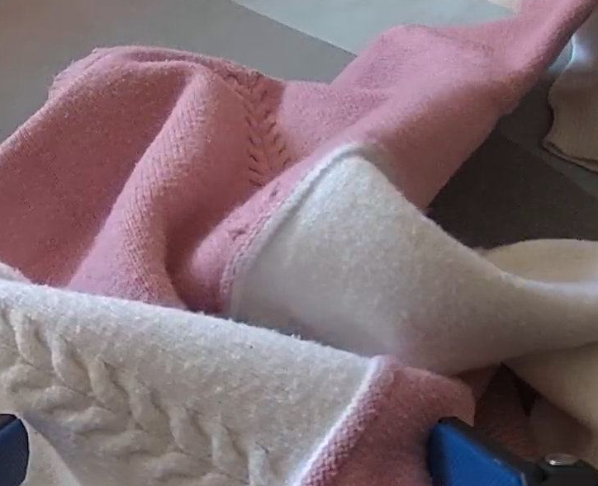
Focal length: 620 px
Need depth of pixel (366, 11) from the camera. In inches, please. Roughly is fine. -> The camera is 18 in from pixel (366, 11).
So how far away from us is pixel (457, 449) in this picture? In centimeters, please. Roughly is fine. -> Around 12 cm.
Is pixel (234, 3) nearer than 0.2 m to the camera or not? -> no
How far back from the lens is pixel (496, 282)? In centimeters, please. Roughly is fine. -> Its depth is about 16 cm.
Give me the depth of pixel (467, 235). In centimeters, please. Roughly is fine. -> Depth: 29 cm.
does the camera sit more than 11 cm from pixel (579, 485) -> no
